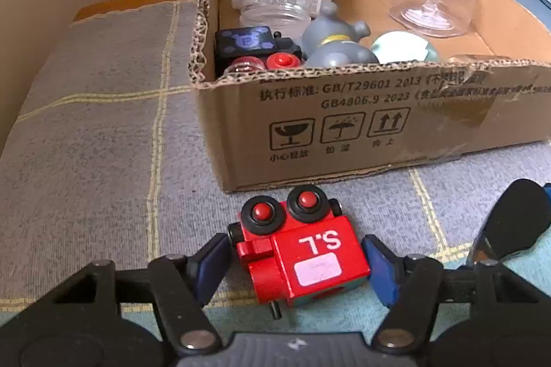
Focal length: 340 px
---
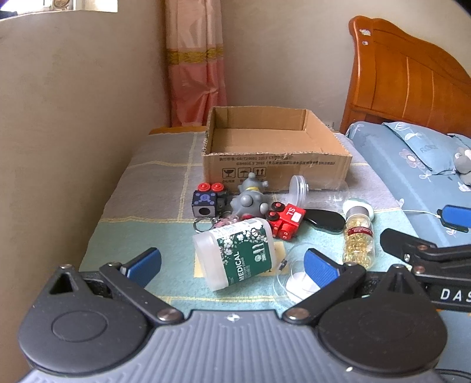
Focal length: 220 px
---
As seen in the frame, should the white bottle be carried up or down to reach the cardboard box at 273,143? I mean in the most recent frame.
Up.
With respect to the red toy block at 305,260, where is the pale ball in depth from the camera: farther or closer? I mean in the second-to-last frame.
Farther.
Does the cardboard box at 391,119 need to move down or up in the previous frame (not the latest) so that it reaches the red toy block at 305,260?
Down.
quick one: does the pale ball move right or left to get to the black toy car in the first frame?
Left.
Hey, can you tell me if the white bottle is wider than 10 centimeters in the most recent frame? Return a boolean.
False
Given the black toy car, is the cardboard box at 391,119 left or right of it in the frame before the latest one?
Right.
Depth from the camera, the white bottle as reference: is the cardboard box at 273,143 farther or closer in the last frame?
Farther.
